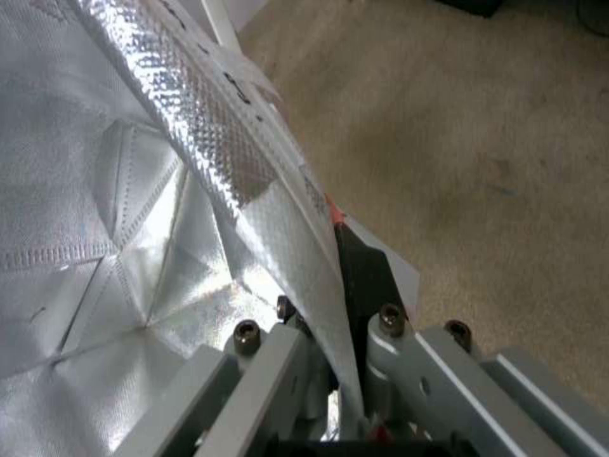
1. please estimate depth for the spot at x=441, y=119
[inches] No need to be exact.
31 in
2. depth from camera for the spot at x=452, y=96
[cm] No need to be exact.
81 cm
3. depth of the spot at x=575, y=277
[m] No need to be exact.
0.55 m
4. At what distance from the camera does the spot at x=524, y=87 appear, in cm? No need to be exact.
75 cm
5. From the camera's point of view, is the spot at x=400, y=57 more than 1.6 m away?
No
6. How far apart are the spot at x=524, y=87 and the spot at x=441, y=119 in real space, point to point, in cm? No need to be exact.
20 cm
